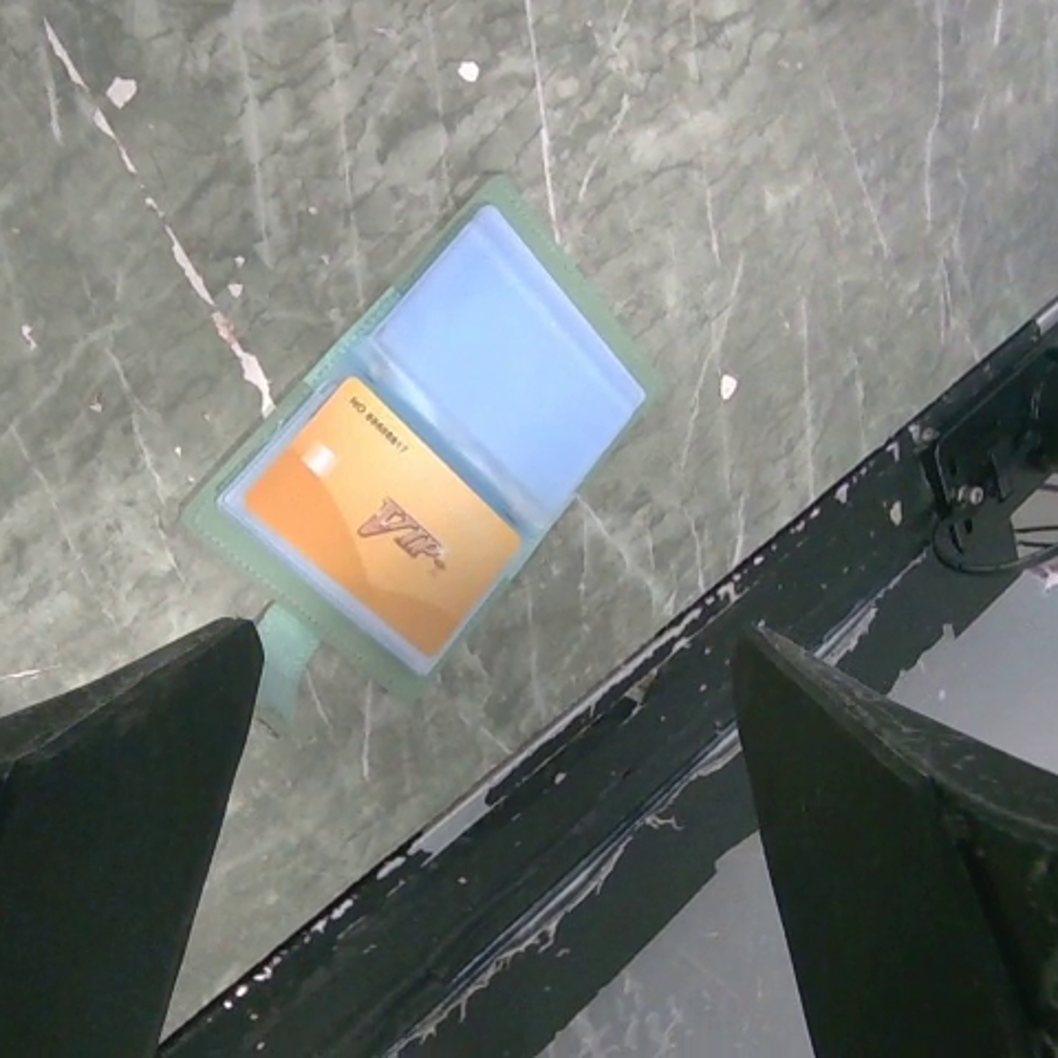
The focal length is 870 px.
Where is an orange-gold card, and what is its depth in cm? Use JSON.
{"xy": [360, 497], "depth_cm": 28.2}
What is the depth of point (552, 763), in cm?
34.4
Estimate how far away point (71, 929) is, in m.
0.089
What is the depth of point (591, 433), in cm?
32.2
